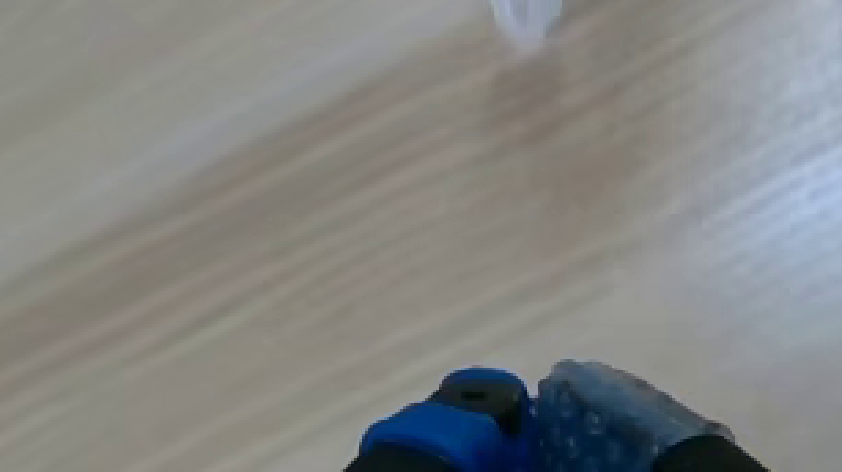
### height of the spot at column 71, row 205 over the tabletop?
It's 0.0 cm up.

